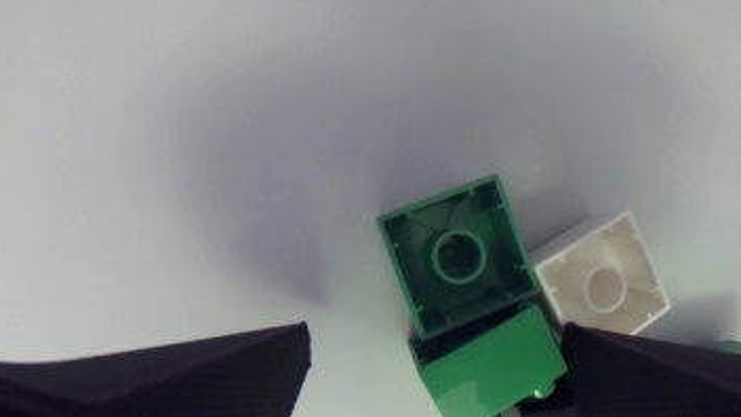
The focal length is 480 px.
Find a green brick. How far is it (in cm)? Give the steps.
Position in the image: (491, 365)
Opposite edges: (429, 392), (559, 350)
Size in pixels = √((559 − 429)² + (392 − 350)²) = 137 px
Physical size ≈ 3.2 cm
Distance = focal length × physical size / size in pixels = 480 × 3.2 / 137 = 11.2 cm
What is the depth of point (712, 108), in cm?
15.4
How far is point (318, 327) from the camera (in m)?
0.13
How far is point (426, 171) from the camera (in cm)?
13.7
